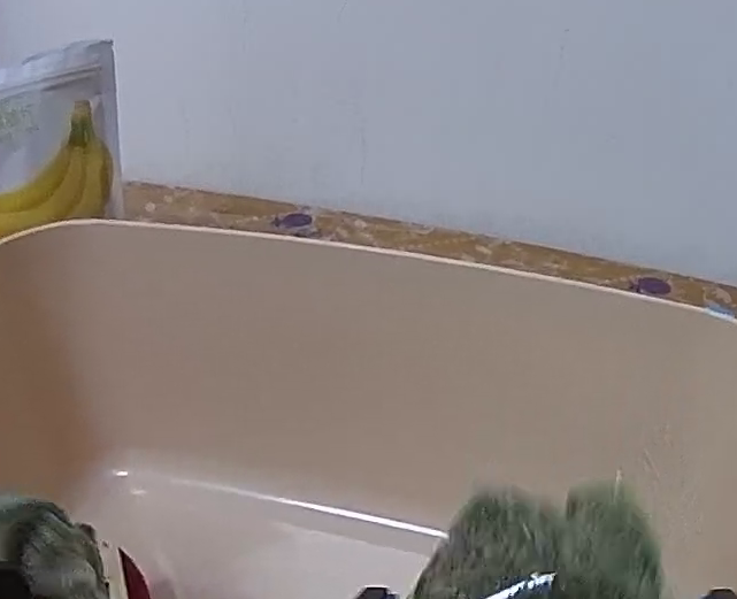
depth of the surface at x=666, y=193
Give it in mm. 526 mm
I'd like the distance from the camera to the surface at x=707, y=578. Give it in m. 0.271 m
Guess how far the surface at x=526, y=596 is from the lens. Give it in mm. 125 mm
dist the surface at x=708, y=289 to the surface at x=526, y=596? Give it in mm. 449 mm
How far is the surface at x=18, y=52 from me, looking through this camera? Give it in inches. 26.8 in
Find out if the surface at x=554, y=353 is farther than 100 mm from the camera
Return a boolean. True
